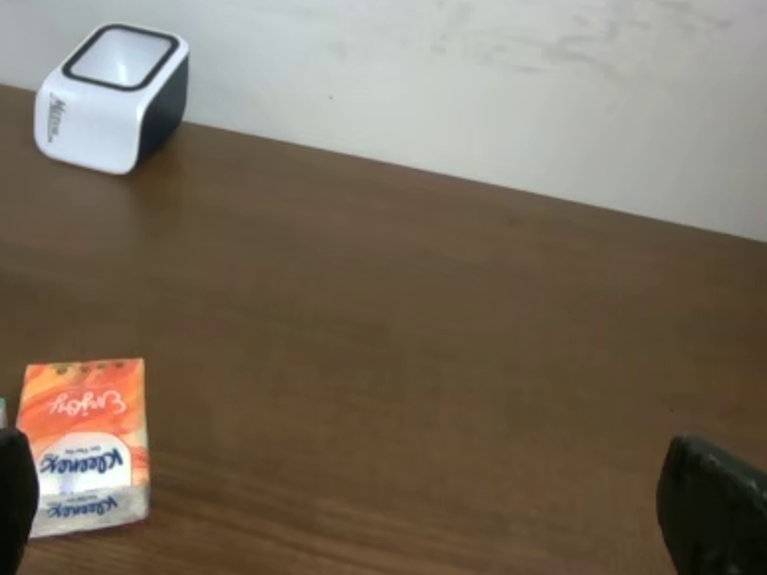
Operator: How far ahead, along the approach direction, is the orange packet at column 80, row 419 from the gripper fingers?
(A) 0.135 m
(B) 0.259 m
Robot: (A)
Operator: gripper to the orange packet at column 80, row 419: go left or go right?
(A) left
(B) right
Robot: (A)
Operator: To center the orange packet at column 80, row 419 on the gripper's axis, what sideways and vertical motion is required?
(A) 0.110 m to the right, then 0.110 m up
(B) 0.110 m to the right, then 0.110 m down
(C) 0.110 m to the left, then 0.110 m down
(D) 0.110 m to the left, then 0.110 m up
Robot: (C)
